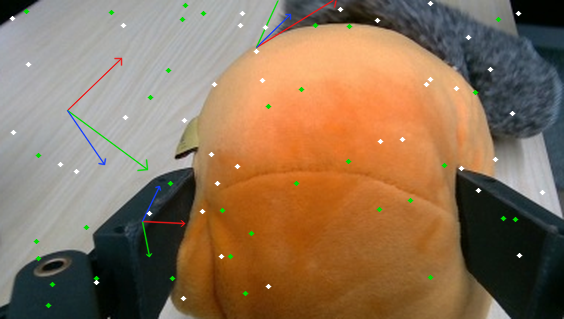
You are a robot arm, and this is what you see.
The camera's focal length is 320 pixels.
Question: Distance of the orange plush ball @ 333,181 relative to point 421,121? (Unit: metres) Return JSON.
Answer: {"estimate_m": 0.026}

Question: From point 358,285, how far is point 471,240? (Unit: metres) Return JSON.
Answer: {"estimate_m": 0.032}

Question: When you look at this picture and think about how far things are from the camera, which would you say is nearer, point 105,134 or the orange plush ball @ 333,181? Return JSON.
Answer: {"estimate": "orange plush ball @ 333,181"}

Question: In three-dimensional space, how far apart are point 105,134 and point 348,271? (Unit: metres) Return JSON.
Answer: {"estimate_m": 0.250}

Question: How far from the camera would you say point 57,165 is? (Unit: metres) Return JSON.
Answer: {"estimate_m": 0.244}

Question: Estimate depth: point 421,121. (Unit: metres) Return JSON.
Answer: {"estimate_m": 0.073}

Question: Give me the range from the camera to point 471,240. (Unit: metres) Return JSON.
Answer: {"estimate_m": 0.075}

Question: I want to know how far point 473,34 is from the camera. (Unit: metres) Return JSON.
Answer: {"estimate_m": 0.158}

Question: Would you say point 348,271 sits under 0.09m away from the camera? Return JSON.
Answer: {"estimate": true}

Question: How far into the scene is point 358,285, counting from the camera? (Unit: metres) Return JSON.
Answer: {"estimate_m": 0.066}

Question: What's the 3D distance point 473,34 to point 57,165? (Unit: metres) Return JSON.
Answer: {"estimate_m": 0.288}

